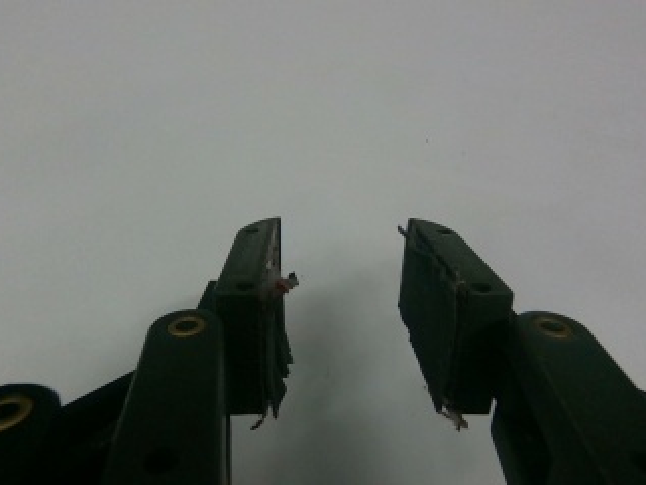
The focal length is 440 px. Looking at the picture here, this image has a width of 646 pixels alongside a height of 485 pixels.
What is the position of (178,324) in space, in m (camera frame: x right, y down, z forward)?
(-0.024, 0.014, 0.071)

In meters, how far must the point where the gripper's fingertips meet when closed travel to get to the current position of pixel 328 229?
0.052

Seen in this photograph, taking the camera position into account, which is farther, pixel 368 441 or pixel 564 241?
pixel 564 241

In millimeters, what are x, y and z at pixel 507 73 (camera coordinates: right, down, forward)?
(91, -83, 219)

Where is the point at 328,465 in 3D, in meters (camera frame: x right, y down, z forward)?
(0.001, 0.061, 0.119)

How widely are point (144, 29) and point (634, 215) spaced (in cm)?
25.5

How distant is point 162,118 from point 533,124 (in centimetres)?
16.8

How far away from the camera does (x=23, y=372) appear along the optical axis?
0.431 ft

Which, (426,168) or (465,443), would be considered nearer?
(465,443)

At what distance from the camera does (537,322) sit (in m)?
0.074

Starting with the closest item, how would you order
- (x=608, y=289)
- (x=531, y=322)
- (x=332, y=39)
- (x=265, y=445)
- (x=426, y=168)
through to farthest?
(x=531, y=322), (x=265, y=445), (x=608, y=289), (x=426, y=168), (x=332, y=39)

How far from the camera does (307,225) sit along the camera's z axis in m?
0.165

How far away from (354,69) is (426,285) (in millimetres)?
160

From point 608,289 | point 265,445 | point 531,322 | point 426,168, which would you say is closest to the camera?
point 531,322

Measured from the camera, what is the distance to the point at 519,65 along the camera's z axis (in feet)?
0.733

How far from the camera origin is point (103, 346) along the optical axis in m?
0.137

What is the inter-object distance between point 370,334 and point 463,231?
2.17 inches

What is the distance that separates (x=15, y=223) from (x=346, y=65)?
165mm

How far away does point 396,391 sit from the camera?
0.131 metres

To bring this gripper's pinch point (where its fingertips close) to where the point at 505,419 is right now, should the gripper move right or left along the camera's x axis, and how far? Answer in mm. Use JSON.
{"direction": "right", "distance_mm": 26}

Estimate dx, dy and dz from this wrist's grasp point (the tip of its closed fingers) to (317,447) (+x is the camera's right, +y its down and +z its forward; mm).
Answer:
(-6, 50, 8)

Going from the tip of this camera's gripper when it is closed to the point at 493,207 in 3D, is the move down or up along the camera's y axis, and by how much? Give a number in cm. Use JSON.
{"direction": "up", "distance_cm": 2.1}

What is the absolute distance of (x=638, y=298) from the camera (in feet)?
0.493

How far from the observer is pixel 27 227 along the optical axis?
0.163 m

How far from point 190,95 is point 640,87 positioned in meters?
0.215

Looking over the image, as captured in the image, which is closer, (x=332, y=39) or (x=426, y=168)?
(x=426, y=168)

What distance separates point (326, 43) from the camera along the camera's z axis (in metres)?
0.233
